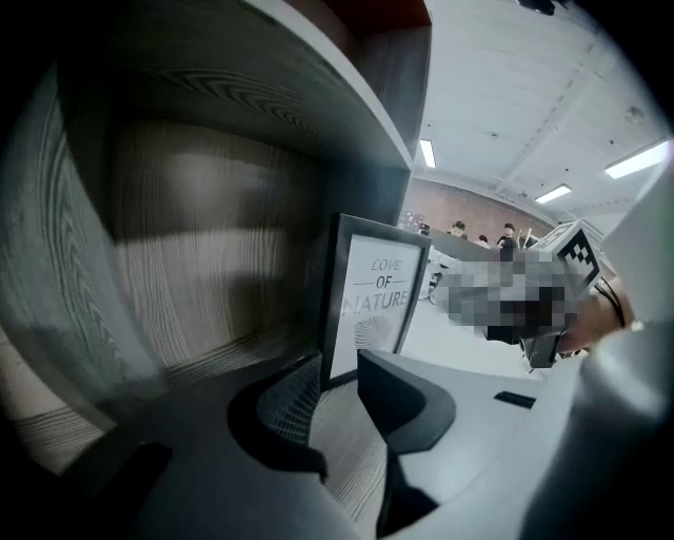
estimated depth of the spot at pixel x=400, y=174 (cm): 15.6
the spot at pixel x=466, y=200 → the spot at pixel x=381, y=274 length (cm): 496.0
the spot at pixel x=399, y=365 distance from lens (cm): 7.2
the spot at pixel x=387, y=136 depth estimate (cm): 8.2
